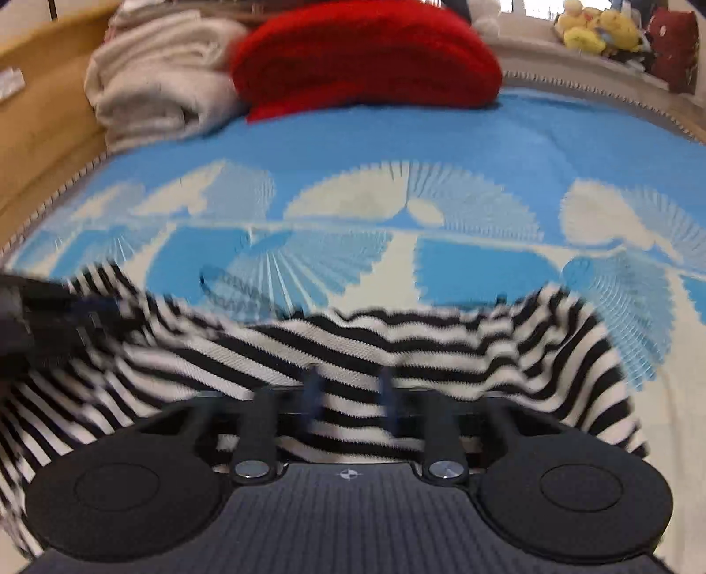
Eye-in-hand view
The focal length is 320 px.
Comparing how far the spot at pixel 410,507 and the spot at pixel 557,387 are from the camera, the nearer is the spot at pixel 410,507.
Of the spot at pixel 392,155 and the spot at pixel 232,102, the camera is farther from the spot at pixel 232,102.
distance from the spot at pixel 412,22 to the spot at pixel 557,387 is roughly 630 millimeters
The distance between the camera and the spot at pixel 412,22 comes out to 446 millimeters.
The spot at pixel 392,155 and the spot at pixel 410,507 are 463 millimeters apart.
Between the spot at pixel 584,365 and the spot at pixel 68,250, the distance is 697 millimeters.
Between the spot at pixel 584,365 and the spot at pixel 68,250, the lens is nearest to the spot at pixel 584,365.
